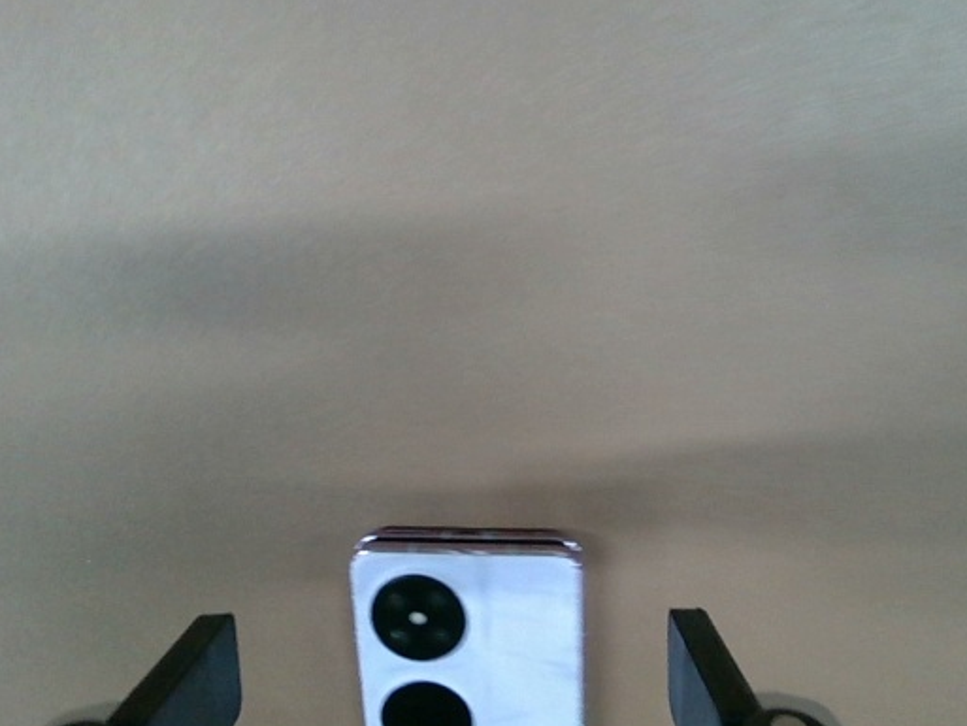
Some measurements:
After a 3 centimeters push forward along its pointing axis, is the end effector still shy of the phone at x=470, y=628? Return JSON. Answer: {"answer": true}
